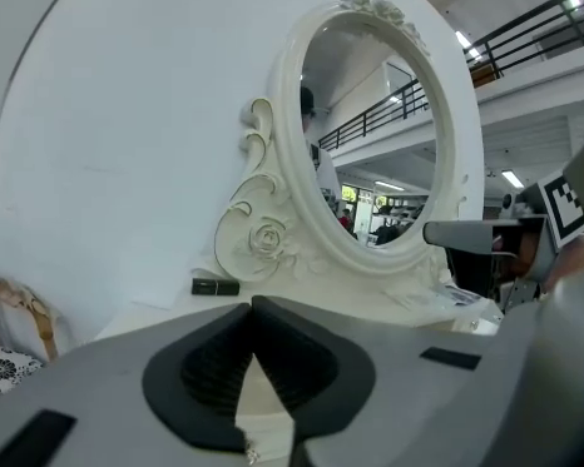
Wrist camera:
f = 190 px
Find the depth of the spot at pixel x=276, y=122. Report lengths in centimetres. Approx. 26.8 centimetres.
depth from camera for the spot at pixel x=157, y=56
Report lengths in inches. Approx. 8.3 inches.
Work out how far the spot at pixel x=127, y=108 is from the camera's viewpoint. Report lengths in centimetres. Approx. 21.8 centimetres.
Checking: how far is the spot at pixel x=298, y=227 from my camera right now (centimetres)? Approx. 32.4 centimetres.
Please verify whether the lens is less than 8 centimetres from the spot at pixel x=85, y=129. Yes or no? No.
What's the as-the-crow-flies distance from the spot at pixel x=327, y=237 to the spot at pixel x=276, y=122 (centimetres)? Approx. 20.9 centimetres.
